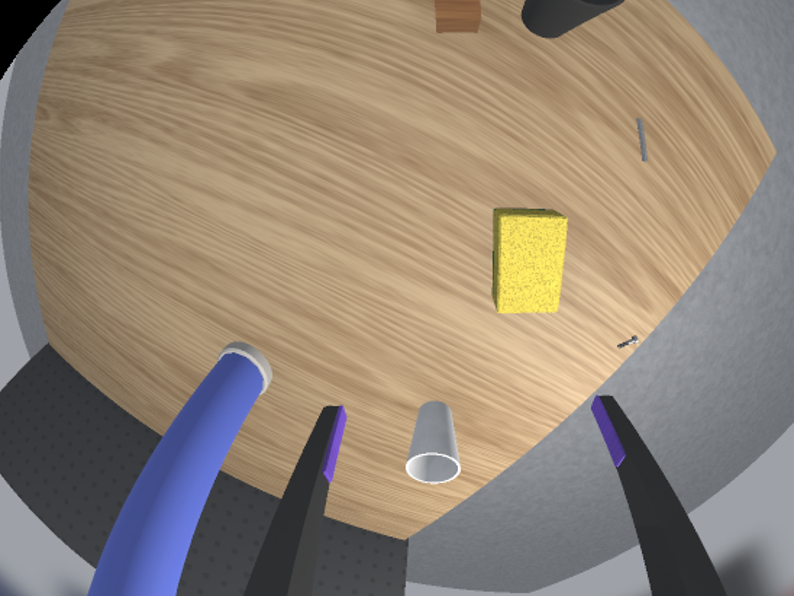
Prompt: How far in front of the end effector tip, along its axis, is the cup at pixel (433, 441)? Tell me briefly.
Response: 159 mm or so.

Prompt: How far in front of the end effector tip, along its axis, is the driver bit at pixel (642, 138)? Tell me briefly.
Response: 246 mm or so.

Prompt: How far in front of the end effector tip, along its axis, is the block at pixel (457, 15)? Tell me briefly.
Response: 222 mm or so.

Prompt: How far in front of the end effector tip, along its axis, is the sponge at pixel (528, 260)? Tell me briefly.
Response: 208 mm or so.

